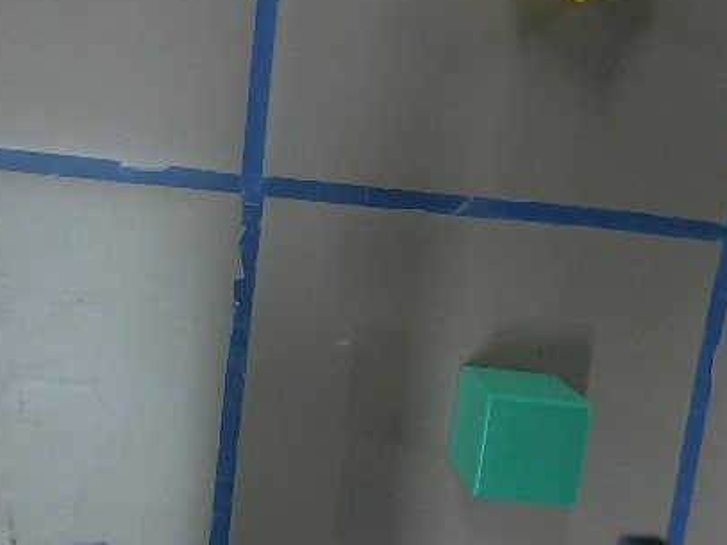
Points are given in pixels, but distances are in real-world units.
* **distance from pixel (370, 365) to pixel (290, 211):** 87 millimetres
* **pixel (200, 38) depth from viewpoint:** 377 millimetres
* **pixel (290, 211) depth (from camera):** 397 millimetres
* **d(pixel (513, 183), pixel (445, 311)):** 71 millimetres
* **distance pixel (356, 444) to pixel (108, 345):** 134 millimetres
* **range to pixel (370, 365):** 415 millimetres
